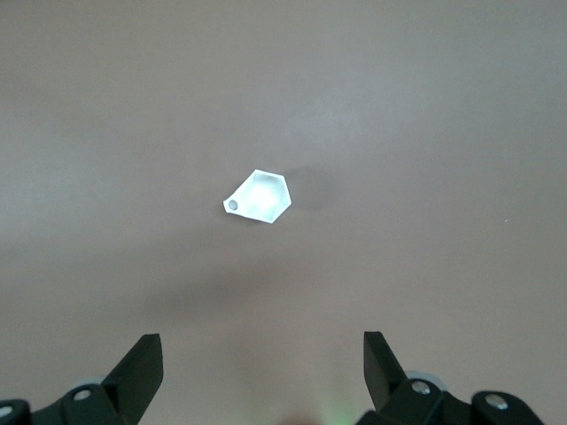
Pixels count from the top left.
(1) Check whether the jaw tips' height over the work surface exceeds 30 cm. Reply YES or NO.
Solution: YES
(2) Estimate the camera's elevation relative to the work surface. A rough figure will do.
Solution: The camera is at 63 cm.
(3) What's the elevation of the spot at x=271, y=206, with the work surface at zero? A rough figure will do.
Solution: It's 5 cm up.
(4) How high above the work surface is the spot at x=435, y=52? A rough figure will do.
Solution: It's 0 cm up.
